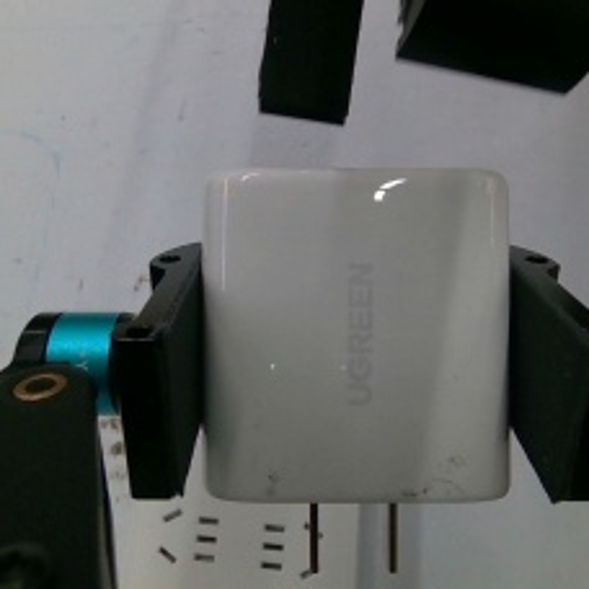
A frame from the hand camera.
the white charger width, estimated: 47 mm
